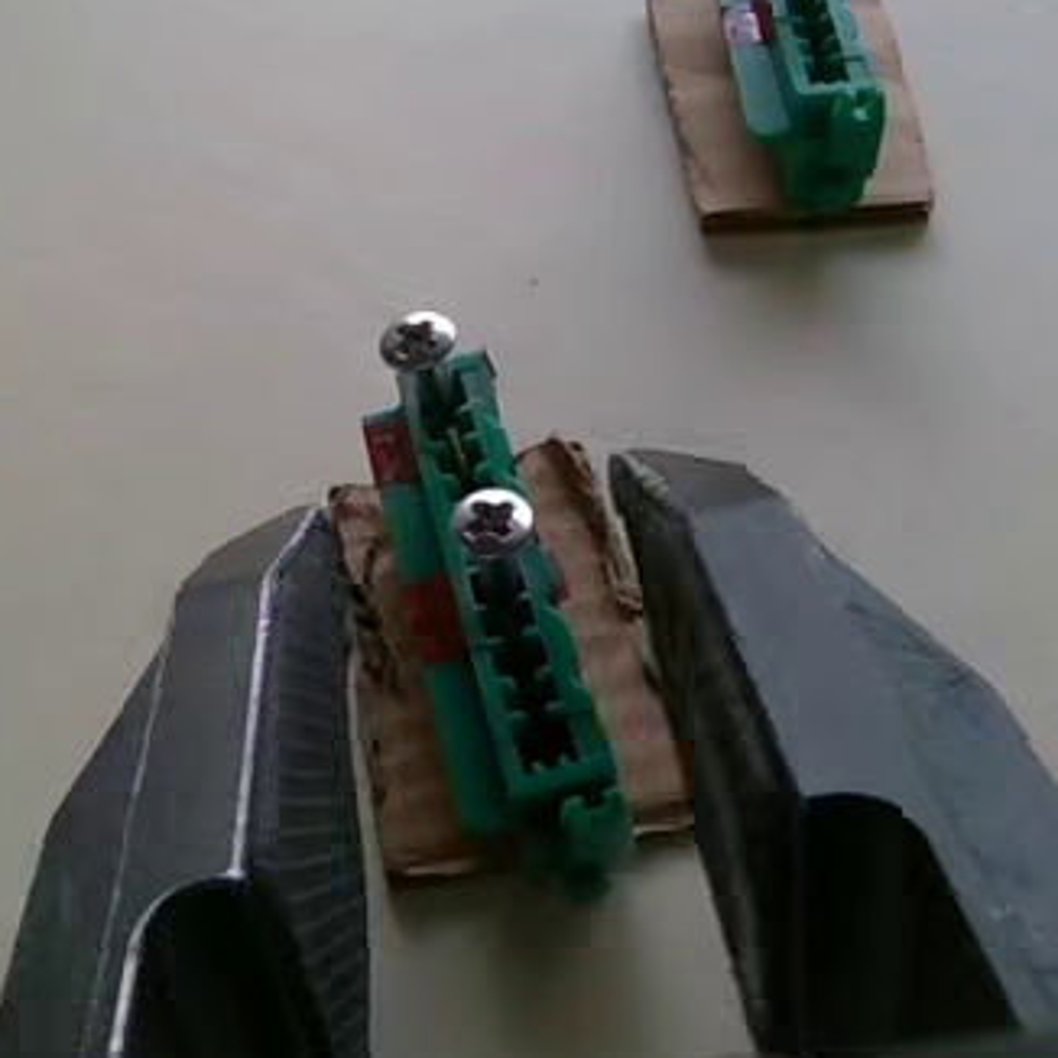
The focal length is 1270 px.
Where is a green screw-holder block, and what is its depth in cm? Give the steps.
Location: (806, 73)
Opposite edges: (733, 63), (855, 19)
Span in the image = √((855 - 733)² + (63 - 19)²) = 130 px
Physical span ≈ 1.3 cm
Depth = focal length × physical span / span in the image = 1270 × 1.3 / 130 = 12.7 cm
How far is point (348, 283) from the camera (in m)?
0.135
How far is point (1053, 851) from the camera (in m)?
0.060
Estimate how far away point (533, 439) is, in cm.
12.4
